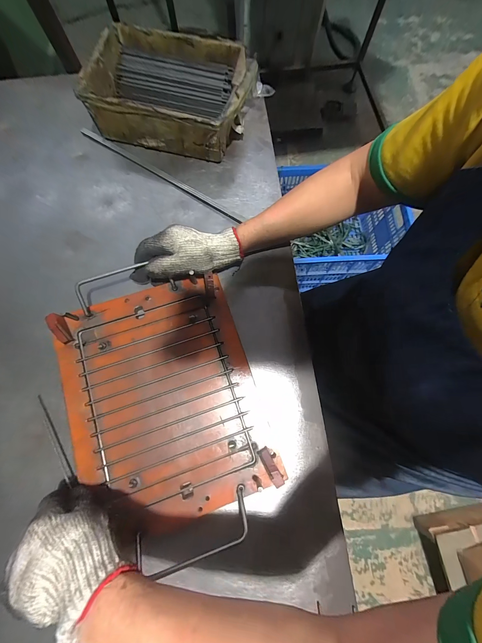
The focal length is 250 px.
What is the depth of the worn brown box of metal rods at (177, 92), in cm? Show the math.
Endpoints: (81, 71), (243, 106)
Actual span ≈ 28.6 cm
Span in the image = √((243 - 81)² + (106 - 71)²) = 166 px
Depth = focal length · actual span / span in the image = 250 · 28.6 / 166 = 43.1 cm
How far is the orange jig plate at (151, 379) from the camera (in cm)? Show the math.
Endpoints: (113, 271), (196, 516)
Actual span ≈ 34.7 cm
Span in the image = √((196 - 113)² + (516 - 271)²) = 259 px
Depth = focal length · actual span / span in the image = 250 · 34.7 / 259 = 33.5 cm
